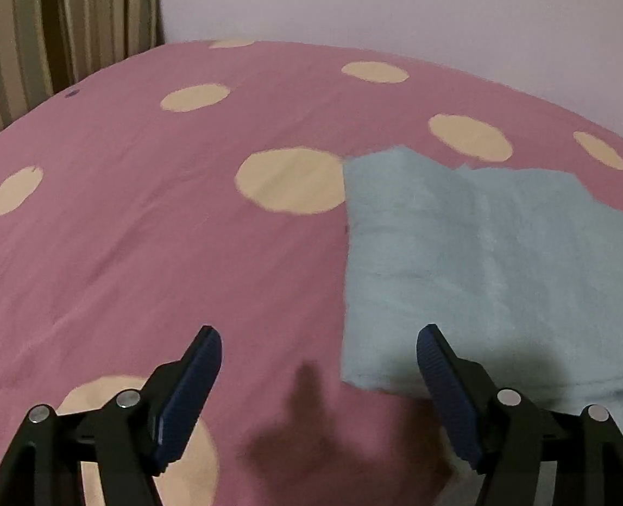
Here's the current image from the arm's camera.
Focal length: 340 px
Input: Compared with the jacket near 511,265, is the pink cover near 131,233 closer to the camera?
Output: no
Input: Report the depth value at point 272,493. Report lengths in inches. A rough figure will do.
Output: 5 inches
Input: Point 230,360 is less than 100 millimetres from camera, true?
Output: no
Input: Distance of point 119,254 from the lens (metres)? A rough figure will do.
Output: 0.23 metres
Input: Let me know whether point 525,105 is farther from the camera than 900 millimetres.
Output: no
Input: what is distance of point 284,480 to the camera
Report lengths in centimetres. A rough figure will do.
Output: 13 centimetres
